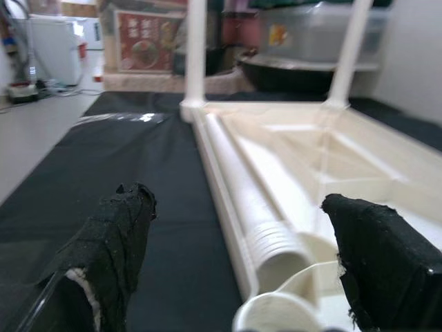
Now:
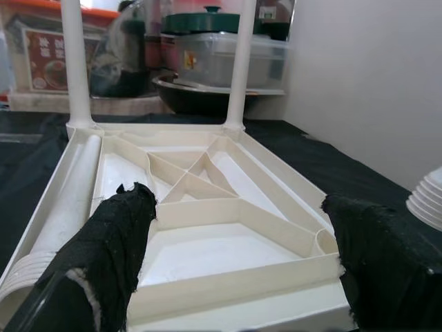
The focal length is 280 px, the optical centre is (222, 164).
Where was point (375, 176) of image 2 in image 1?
out of view
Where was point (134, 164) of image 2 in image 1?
[259, 143]
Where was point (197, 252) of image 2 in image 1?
hidden
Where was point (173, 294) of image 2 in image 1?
hidden
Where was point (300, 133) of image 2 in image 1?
[398, 111]
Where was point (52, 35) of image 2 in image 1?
[141, 16]
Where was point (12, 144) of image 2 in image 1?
[139, 122]
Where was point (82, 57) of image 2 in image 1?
[202, 36]
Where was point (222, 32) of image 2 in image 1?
[320, 4]
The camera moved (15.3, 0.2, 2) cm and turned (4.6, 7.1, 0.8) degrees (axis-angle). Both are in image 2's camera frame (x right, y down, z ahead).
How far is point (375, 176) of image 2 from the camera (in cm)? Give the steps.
Same point in image 1: out of view, so can't triangulate
Depth: about 54.0 cm
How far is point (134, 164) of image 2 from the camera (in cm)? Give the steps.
Same point in image 1: (259, 143)
Lens distortion: small
Without the rotation = (259, 143) rotated by (-4.6, -7.1, -0.8) degrees = (224, 165)
Disparity in x = 224 - 134 = 90 px
Pixels from centre = 224 - 222 = 2 px
Depth = (focal length * move right - pixels from centre * move ahead) / disparity = (280 * 15.3 - 2 * 2) / 90 = (4284 - 4) / 90 = 4280 / 90 = 47.6 cm
